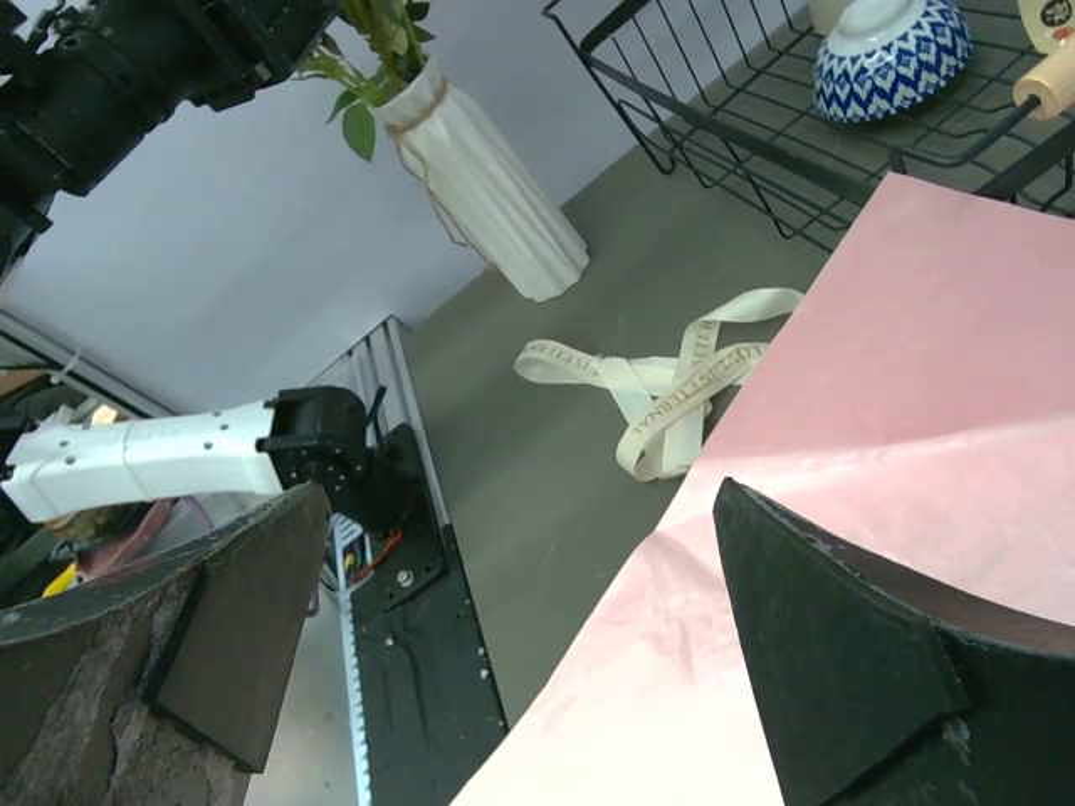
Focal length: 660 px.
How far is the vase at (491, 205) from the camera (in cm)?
60.0
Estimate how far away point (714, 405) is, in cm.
47.3
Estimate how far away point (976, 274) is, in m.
0.290
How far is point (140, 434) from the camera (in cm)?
50.1
